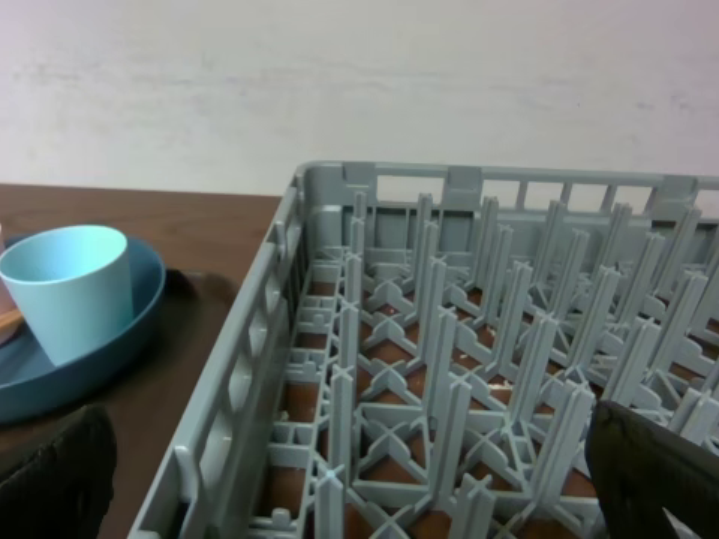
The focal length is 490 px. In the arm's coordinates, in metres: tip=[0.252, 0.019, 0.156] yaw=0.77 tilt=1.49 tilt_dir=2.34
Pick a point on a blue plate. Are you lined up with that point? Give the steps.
Blue plate: at (0, 390)
Where the gripper would land if lowered straight down: below the picture
Gap right in the picture: about -0.188 m
Gap up in the picture: about 0.132 m
Picture right, in the arm's axes = (cos(yaw), sin(yaw)) = (cos(0.77), sin(0.77)) = (0.718, 0.696)
Picture up, in the arm's axes = (-sin(yaw), cos(yaw)) = (-0.696, 0.718)
Move = gap right * picture right + gap up * picture up = -0.188 * (0.718, 0.696) + 0.132 * (-0.696, 0.718) = (-0.227, -0.036) m
Goal = tip + move = (0.252, 0.019) + (-0.227, -0.036) = (0.025, -0.017) m
Length of the move = sqrt((-0.227)^2 + (-0.036)^2) = 0.230 m
Lined up (within 0.02 m)? 0.230 >= 0.02, so no
